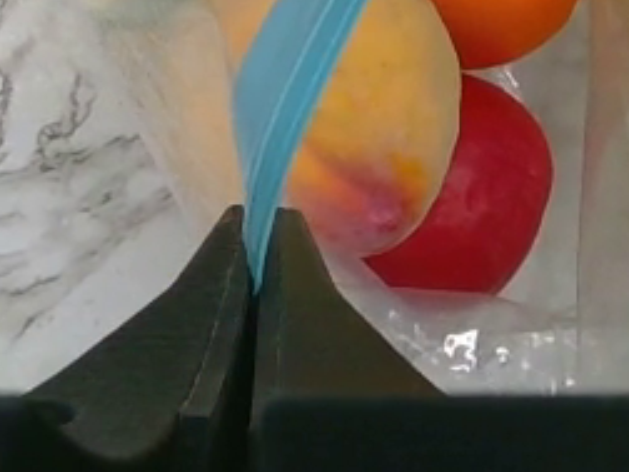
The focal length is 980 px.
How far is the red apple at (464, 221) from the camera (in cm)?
30.3
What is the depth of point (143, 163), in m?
0.341
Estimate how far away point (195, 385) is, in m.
0.081
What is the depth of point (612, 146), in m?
0.363
